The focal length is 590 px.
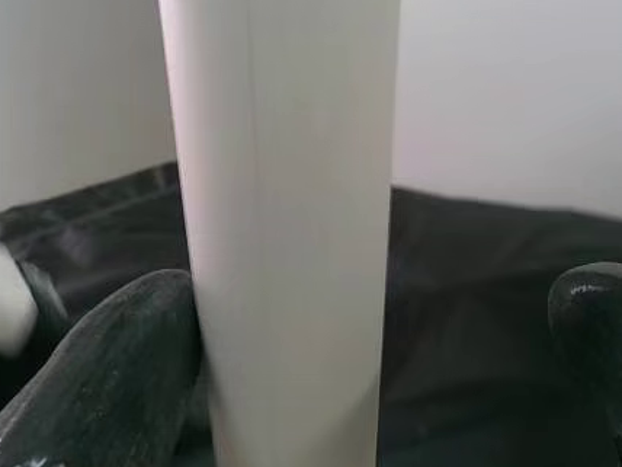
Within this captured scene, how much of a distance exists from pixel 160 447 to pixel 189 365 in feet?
0.051

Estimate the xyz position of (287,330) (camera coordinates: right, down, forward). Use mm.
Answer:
(-3, 13, 79)

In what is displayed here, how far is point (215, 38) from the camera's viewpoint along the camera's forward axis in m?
0.071

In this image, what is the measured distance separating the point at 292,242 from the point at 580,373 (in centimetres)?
4.5

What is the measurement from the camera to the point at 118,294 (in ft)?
0.305

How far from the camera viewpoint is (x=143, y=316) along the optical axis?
0.082m

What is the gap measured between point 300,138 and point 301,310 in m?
0.023

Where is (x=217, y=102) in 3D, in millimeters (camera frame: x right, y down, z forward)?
(-12, -16, 73)

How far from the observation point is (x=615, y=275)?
0.269 ft

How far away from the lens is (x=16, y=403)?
0.211 feet

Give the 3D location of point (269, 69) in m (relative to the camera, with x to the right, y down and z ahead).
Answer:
(-0.005, -0.019, 0.070)

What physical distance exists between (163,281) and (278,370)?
0.084 ft

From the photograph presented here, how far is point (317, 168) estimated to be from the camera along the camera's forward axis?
7.6 cm

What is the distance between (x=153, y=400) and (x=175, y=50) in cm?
4.4

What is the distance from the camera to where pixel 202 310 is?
90 millimetres

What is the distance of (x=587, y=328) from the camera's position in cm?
8.2

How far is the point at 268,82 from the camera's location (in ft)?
0.231
